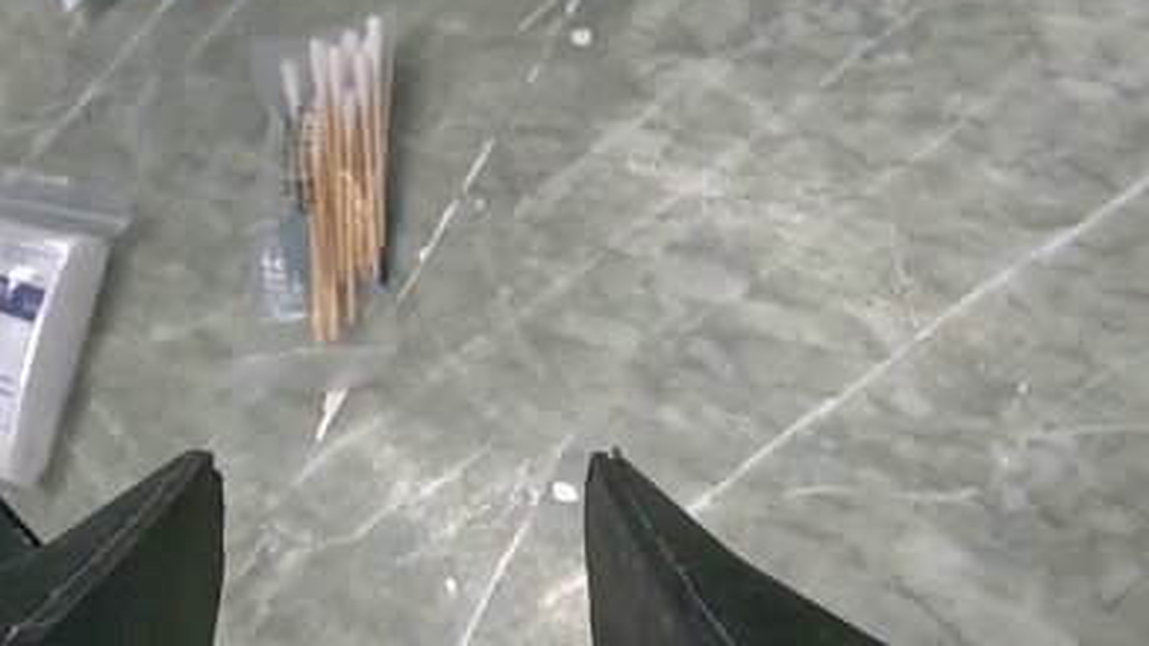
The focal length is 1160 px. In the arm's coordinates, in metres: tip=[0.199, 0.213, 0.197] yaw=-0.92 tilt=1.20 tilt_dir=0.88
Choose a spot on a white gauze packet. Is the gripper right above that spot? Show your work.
White gauze packet: at (39, 236)
Where the gripper would land: (785, 560)
Gap right in the image ≈ -0.263 m
Gap up in the image ≈ 0.128 m
Image right, in the arm's axes = (cos(yaw), sin(yaw)) = (cos(-0.92), sin(-0.92)) = (0.606, -0.796)
Image up, in the arm's axes = (-sin(yaw), cos(yaw)) = (0.796, 0.606)
Move = gap right × image right + gap up × image up = -0.263 × (0.606, -0.796) + 0.128 × (0.796, 0.606) = (-0.057, 0.287) m
Goal = tip + move = (0.199, 0.213) + (-0.057, 0.287) = (0.142, 0.500) m
Length of the move = √((-0.057)² + 0.287²) = 0.293 m
Lined up (within 0.02 m)? 0.293 ≥ 0.02, so no
